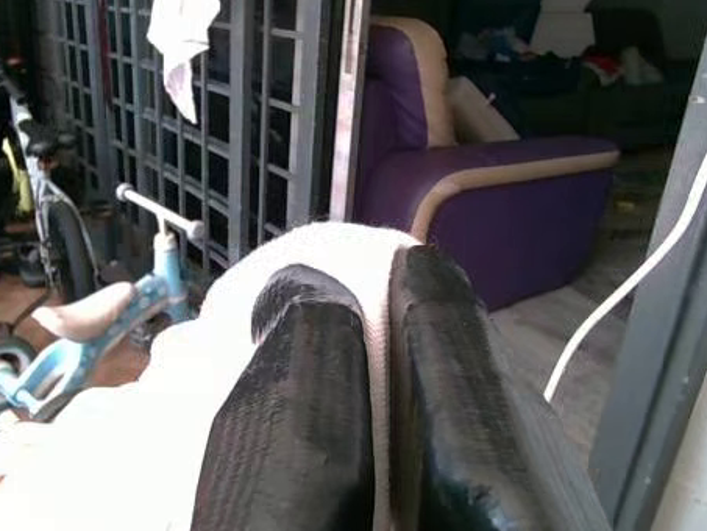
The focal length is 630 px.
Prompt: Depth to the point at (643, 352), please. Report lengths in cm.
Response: 76.0cm

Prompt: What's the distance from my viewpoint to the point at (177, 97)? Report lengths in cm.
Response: 139.2cm

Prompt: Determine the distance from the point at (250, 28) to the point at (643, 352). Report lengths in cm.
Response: 87.0cm

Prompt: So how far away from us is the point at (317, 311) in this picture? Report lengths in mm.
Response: 76mm

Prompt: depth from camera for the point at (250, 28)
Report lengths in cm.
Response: 117.2cm

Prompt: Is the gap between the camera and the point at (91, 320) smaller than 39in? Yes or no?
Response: no

